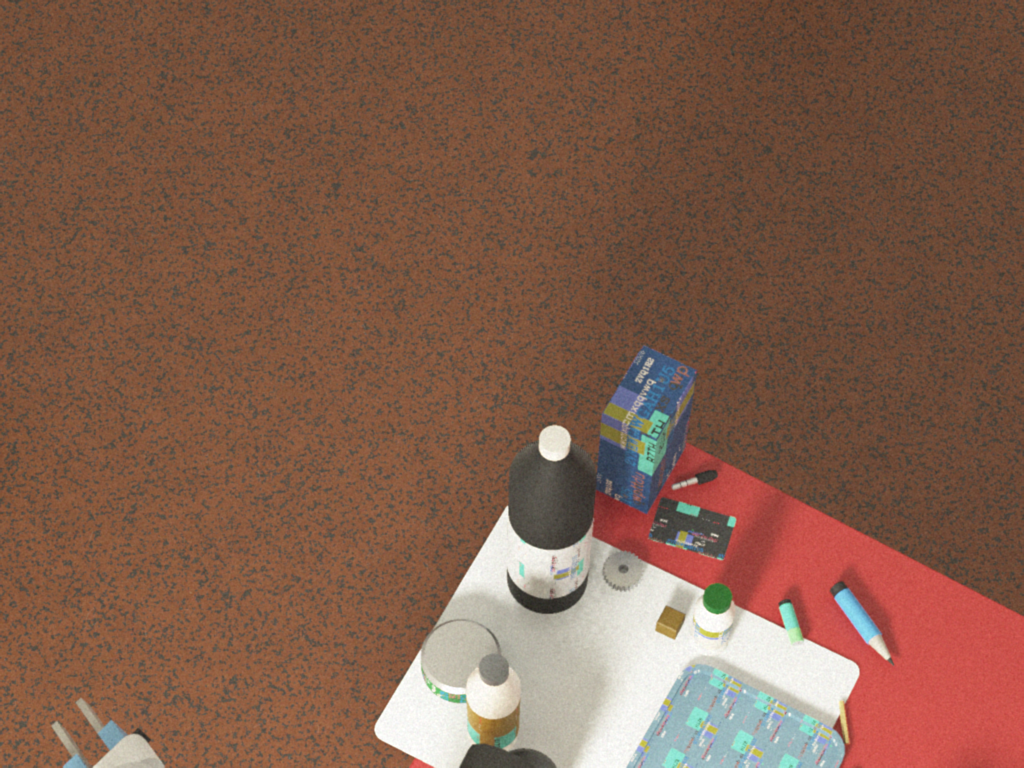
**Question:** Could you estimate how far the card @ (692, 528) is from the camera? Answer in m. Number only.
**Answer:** 2.71

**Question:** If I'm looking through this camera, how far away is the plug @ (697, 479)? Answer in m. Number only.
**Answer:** 2.74

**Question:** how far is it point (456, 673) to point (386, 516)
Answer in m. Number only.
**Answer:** 0.91

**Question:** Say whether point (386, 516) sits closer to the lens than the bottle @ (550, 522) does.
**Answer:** No.

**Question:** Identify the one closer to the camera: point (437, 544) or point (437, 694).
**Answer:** point (437, 694)

